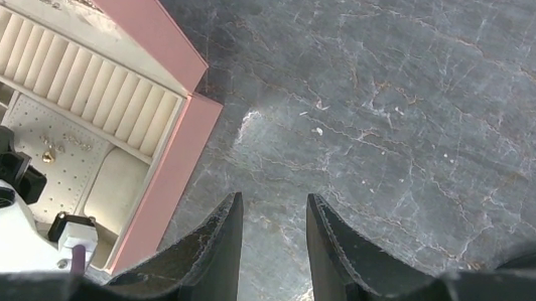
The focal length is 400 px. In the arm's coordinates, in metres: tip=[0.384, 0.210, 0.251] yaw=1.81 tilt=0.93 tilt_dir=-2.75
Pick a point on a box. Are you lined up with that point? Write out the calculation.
Box: pixel (76, 60)
Where the gripper would land if it went straight down: (323, 180)
Offset right in the image ≈ -0.217 m
Offset up in the image ≈ 0.111 m
Image right, in the arm's axes = (cos(yaw), sin(yaw)) = (cos(1.81), sin(1.81)) = (-0.237, 0.972)
Image up, in the arm's axes = (-sin(yaw), cos(yaw)) = (-0.972, -0.237)
Move = offset right × image right + offset up × image up = -0.217 × (-0.237, 0.972) + 0.111 × (-0.972, -0.237) = (-0.056, -0.237) m
New position = tip + move = (0.384, 0.210) + (-0.056, -0.237) = (0.328, -0.027) m
Distance to move = √((-0.056)² + (-0.237)²) = 0.244 m
Lined up (within 0.02 m)? 0.244 ≥ 0.02, so no
